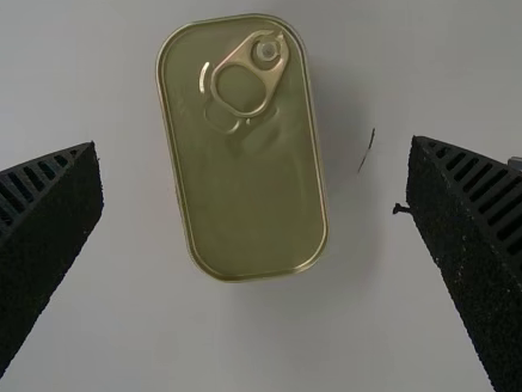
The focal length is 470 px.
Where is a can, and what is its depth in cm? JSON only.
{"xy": [232, 74], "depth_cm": 17.9}
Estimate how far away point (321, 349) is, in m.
0.24
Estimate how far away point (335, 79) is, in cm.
22.5
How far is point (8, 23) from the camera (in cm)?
22.2
